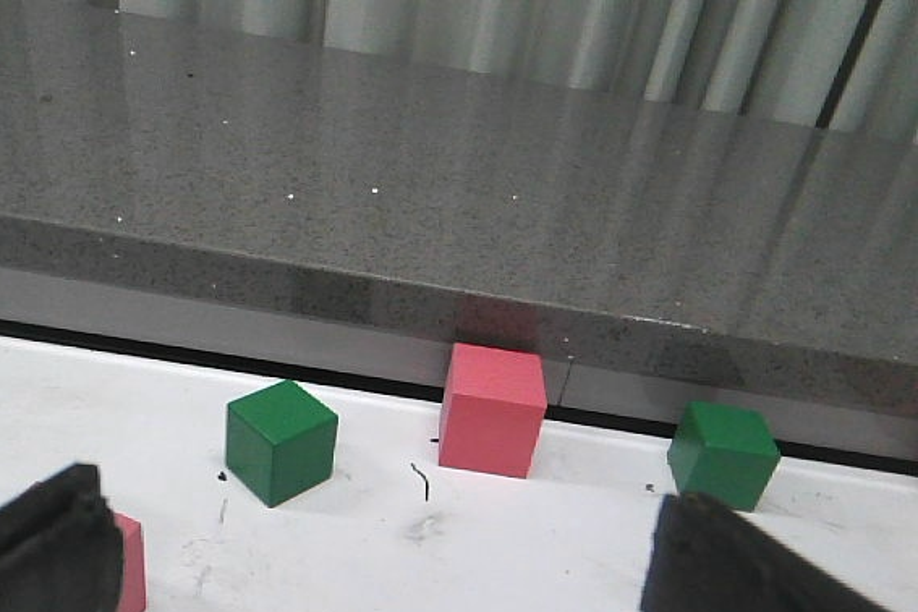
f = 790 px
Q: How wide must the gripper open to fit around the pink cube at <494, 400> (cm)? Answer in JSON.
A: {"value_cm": 6.2}
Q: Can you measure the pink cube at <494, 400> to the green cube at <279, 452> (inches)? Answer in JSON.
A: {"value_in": 5.3}
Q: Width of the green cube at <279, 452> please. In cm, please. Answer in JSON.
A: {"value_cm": 7.5}
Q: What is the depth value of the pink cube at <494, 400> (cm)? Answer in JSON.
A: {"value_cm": 48.6}
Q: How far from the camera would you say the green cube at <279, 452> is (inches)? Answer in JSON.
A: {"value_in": 17.6}
